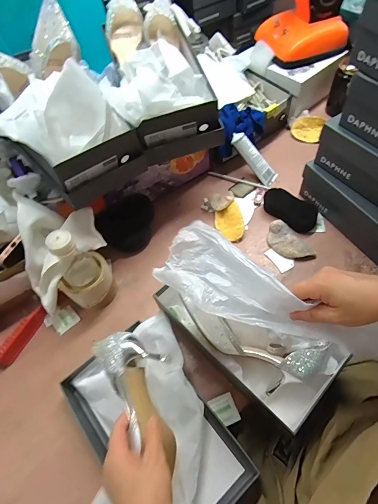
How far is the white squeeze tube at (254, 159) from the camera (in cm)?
74.7
